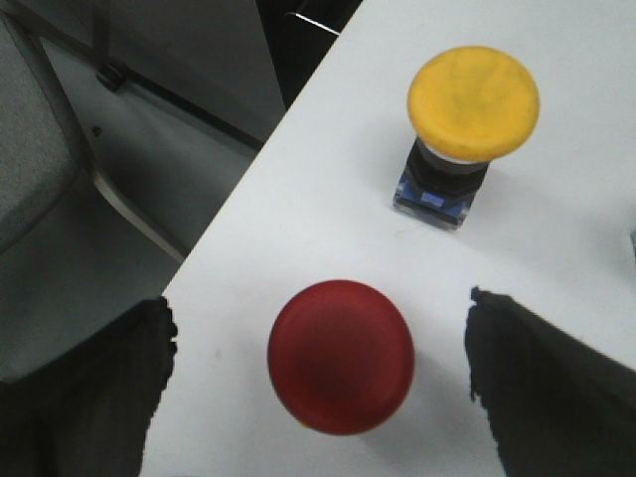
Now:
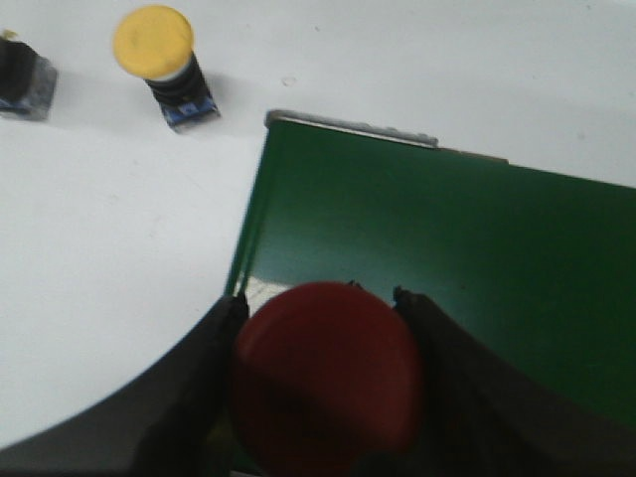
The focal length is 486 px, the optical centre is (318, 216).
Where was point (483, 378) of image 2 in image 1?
on the gripper
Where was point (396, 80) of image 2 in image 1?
out of view
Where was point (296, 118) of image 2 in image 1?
out of view
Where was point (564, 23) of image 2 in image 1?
out of view
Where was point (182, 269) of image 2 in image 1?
out of view
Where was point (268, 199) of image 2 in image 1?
out of view
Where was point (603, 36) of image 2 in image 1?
out of view
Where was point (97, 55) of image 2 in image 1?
[543, 159]
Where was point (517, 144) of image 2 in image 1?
out of view
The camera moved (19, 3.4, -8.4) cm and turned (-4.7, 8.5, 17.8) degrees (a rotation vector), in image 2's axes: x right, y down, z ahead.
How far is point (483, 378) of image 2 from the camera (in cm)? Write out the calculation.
In image 1: it moves with the camera, so can't triangulate
Estimated depth ≈ 8.1 cm
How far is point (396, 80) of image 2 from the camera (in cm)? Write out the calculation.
In image 1: out of view, so can't triangulate
Estimated depth ≈ 30.3 cm
